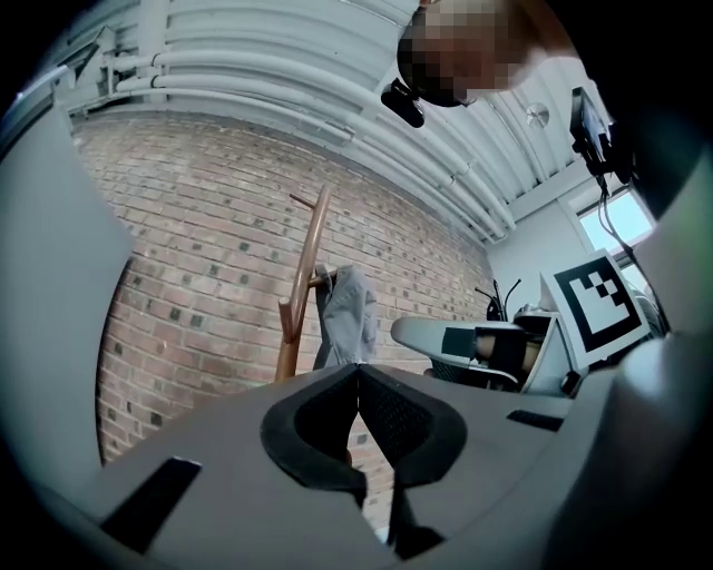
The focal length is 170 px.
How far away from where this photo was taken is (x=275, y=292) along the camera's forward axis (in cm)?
54.9

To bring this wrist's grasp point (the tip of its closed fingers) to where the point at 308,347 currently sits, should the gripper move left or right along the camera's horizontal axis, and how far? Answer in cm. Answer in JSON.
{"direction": "left", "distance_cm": 17.5}

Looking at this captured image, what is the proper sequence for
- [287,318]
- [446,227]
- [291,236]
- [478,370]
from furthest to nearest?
[446,227] > [291,236] > [287,318] > [478,370]

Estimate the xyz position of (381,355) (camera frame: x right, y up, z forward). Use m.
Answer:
(0.104, -0.301, 0.669)

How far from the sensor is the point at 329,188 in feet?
1.382

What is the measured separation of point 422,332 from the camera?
0.424ft

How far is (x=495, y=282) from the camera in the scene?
928mm

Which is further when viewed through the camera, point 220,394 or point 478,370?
point 220,394

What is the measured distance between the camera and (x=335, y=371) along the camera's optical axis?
95 millimetres

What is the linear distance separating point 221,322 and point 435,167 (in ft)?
4.958

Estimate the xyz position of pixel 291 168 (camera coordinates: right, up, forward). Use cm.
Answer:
(-35.3, 62.4, 76.8)

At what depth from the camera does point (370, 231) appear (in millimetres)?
883

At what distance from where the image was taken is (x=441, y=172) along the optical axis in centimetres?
105.1

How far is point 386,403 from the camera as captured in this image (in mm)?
77

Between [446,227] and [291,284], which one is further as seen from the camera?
[446,227]

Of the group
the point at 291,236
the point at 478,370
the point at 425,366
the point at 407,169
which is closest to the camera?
the point at 478,370

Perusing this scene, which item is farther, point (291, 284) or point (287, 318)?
point (291, 284)

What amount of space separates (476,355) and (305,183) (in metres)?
0.960

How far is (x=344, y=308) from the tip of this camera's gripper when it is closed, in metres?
0.137

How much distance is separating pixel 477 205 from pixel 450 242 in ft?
1.485

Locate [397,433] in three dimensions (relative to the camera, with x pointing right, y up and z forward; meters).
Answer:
(0.020, -0.075, 0.066)

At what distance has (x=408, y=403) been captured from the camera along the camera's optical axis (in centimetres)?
6.3

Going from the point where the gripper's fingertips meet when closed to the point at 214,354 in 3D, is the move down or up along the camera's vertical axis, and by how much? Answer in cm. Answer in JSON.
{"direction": "down", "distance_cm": 15.9}

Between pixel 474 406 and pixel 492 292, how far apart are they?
211.6 centimetres

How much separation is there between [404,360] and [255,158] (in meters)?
1.258

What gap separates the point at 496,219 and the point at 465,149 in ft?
2.676

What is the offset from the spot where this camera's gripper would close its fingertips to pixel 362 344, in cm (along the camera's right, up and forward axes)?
(0.1, -4.5, 15.3)
